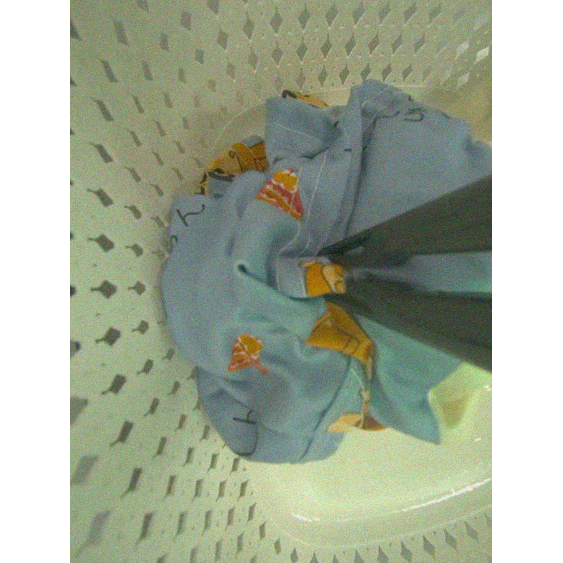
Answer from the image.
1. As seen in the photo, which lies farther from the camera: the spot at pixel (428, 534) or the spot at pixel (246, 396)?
The spot at pixel (428, 534).
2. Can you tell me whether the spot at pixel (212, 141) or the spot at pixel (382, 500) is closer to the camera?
The spot at pixel (212, 141).
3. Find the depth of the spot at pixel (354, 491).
16.4 centimetres.
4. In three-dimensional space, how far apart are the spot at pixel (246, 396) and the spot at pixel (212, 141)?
11.5 centimetres.
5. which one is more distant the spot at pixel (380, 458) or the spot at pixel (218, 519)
The spot at pixel (380, 458).
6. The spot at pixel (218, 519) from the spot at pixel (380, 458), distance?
10.0 centimetres.
